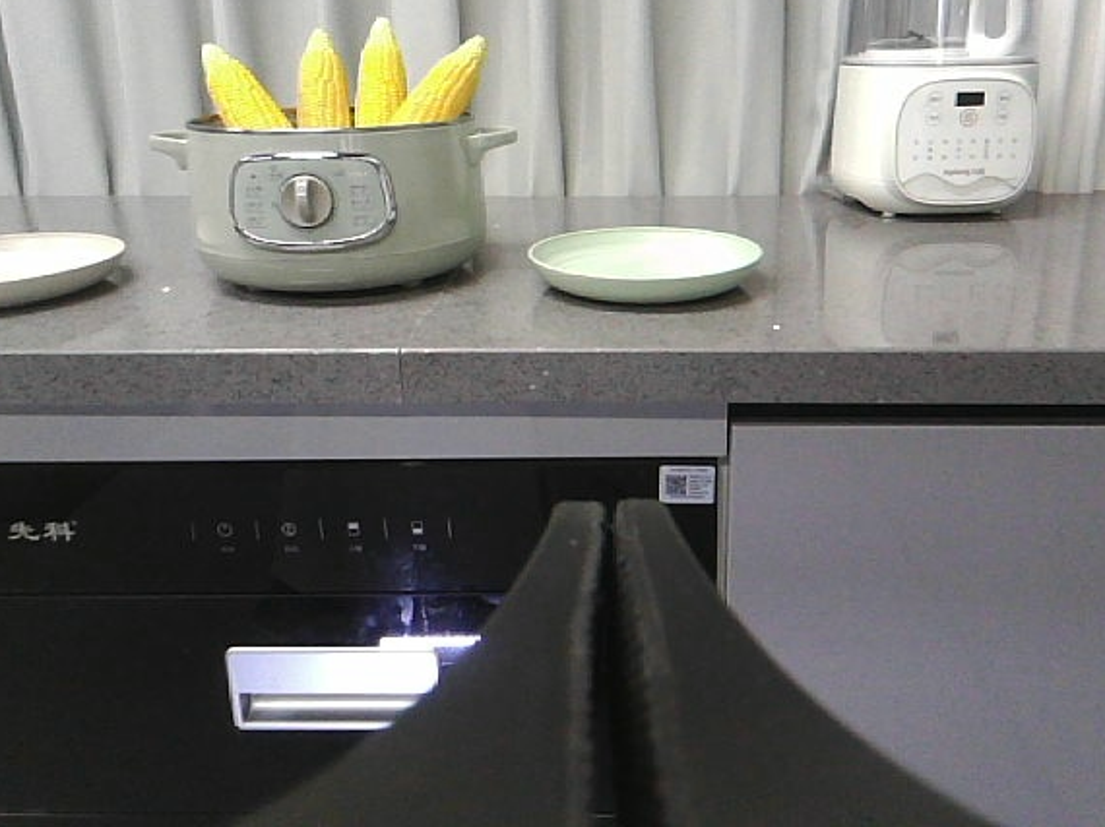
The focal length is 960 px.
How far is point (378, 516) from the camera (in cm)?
71.2
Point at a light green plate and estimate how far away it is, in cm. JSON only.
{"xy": [696, 254], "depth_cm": 85.7}
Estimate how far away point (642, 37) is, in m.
1.184
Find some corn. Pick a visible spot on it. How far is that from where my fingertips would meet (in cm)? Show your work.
Where the fingertips would meet: at (614, 575), depth ≈ 12.0 cm
Corn: at (245, 101), depth ≈ 82.6 cm
Ahead = object depth − fingertip depth = 82.6 − 12.0 = 70.6 cm
Right of the fingertips ≈ -31.5 cm
Down from the fingertips ≈ -23.1 cm
Distance = √(ahead² + right² + down²) = √(70.6² + (-31.5)² + (-23.1)²) = 80.7 cm
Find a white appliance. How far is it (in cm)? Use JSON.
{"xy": [933, 121], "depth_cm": 101.7}
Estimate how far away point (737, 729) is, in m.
0.071
